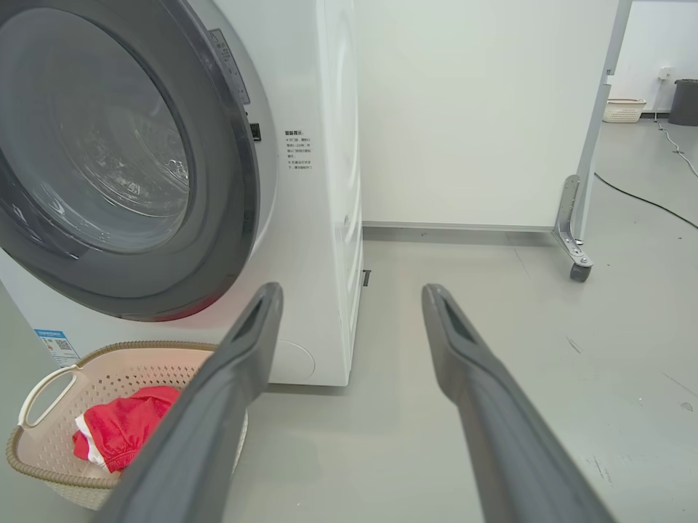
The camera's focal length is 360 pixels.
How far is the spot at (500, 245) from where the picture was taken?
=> About 114.5 centimeters.
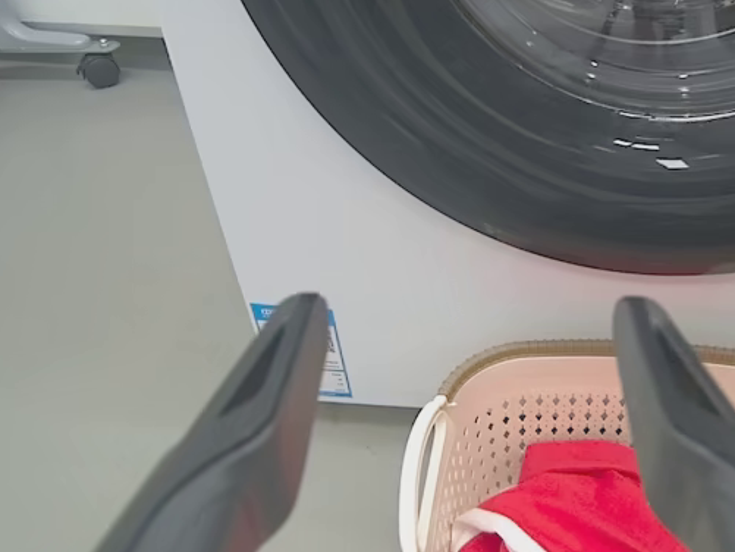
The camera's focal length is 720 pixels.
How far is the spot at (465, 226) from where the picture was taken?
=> About 43.2 centimeters.
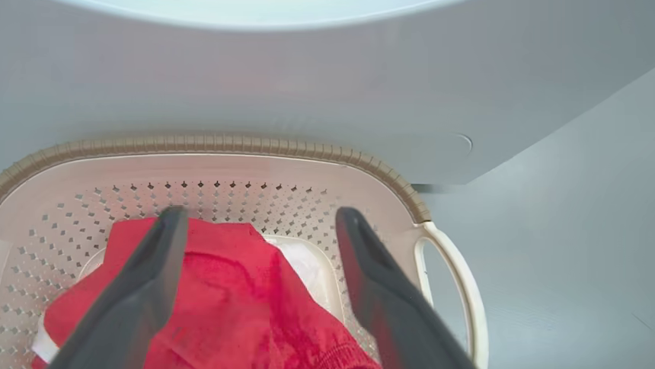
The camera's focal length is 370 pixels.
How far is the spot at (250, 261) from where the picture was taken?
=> About 24.4 centimeters.
